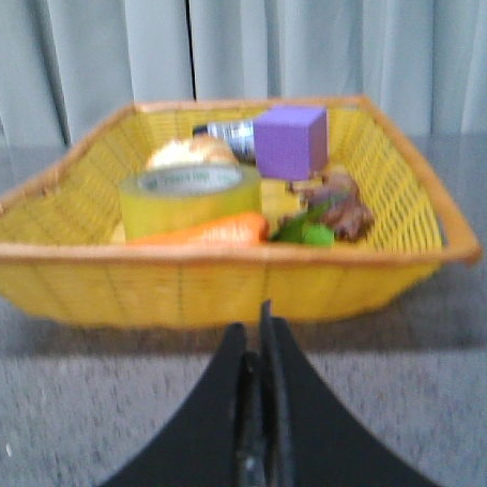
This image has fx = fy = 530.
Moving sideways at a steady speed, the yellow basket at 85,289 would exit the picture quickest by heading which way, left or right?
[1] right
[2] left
2
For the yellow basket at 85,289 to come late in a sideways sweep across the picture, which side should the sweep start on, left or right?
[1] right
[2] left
1
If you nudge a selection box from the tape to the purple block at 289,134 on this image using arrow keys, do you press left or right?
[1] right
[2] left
1
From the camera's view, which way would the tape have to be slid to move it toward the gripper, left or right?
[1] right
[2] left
1
